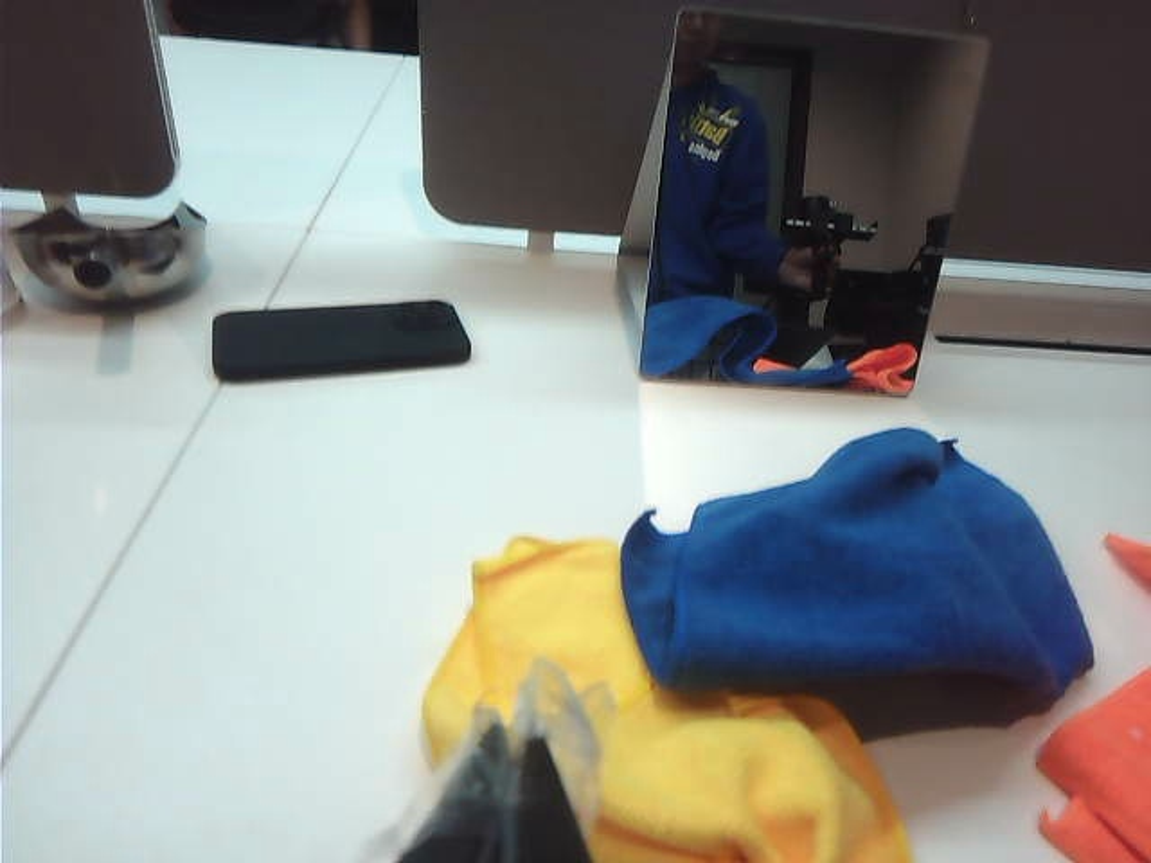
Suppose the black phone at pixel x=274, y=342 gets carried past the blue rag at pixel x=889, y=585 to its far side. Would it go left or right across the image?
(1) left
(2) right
(2) right
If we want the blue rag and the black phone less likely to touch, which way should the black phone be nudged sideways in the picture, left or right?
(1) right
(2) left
(2) left
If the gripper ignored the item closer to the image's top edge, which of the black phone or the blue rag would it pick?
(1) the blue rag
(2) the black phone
(1) the blue rag
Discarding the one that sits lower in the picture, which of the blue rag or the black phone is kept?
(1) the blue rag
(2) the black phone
(2) the black phone
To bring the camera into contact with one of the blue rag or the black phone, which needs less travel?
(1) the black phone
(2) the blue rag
(2) the blue rag
